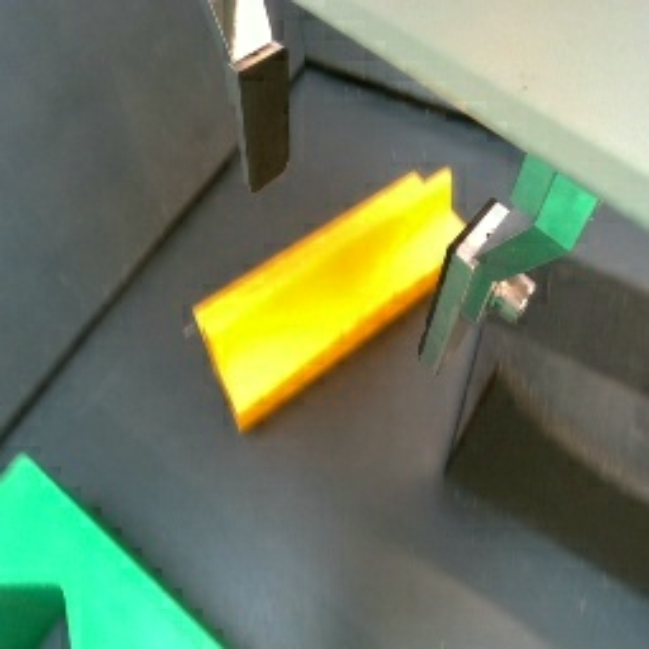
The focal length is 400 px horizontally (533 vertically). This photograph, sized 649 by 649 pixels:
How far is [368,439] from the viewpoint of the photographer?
0.208 meters

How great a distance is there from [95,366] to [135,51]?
15.9 centimetres

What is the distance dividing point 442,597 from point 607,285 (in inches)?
5.88

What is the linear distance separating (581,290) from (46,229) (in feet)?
0.981

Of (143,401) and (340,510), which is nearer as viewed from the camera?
(340,510)

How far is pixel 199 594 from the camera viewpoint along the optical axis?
176 mm

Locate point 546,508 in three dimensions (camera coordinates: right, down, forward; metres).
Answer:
(0.100, 0.059, 0.171)

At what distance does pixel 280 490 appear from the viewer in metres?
0.197

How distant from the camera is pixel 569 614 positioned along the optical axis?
0.561 ft

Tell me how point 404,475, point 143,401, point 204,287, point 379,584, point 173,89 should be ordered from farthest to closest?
point 173,89 > point 204,287 > point 143,401 > point 404,475 > point 379,584

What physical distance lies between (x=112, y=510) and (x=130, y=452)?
0.90 inches

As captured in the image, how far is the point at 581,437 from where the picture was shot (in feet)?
0.654

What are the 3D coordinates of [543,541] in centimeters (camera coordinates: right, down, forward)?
(10.7, 7.5, 18.5)

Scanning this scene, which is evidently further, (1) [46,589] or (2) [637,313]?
(2) [637,313]

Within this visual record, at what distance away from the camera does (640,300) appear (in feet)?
0.671

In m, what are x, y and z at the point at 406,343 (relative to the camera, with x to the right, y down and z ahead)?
(0.053, 0.007, 0.234)

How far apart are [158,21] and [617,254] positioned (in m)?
0.336

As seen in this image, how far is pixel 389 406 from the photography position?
0.217m

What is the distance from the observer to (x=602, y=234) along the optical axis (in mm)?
272

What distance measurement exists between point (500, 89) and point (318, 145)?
0.273 m

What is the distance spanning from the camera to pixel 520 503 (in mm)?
179

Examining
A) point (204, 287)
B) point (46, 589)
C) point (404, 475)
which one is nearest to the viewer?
point (46, 589)

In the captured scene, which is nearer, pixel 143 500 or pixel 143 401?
pixel 143 500
